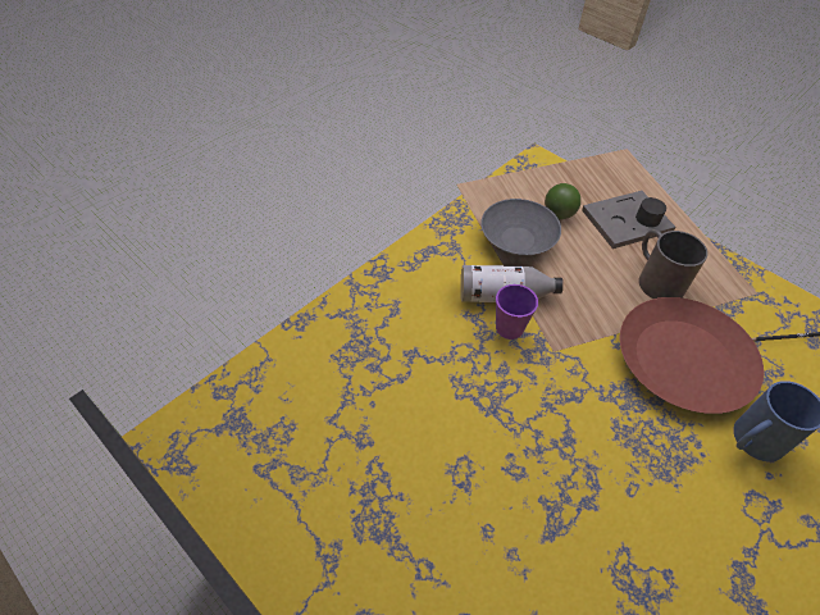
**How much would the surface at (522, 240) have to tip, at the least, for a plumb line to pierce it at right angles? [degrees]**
0

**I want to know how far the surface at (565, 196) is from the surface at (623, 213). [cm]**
14.0

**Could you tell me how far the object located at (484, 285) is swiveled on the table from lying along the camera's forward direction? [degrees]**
89

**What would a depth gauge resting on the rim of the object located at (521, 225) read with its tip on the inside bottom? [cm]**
3.6

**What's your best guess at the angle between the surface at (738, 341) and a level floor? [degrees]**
35

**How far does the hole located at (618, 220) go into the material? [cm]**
0.7

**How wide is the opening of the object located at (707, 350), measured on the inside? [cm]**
22.7

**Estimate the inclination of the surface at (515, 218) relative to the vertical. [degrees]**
56

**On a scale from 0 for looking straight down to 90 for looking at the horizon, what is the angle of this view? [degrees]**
38

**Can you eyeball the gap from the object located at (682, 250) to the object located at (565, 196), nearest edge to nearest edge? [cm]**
13.9

